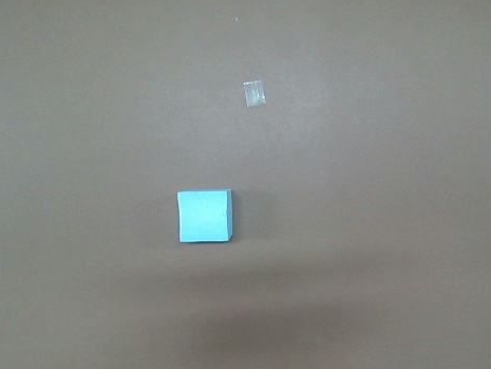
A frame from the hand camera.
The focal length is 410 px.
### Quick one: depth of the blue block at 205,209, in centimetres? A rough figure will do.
50 centimetres

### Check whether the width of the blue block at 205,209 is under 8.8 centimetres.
yep

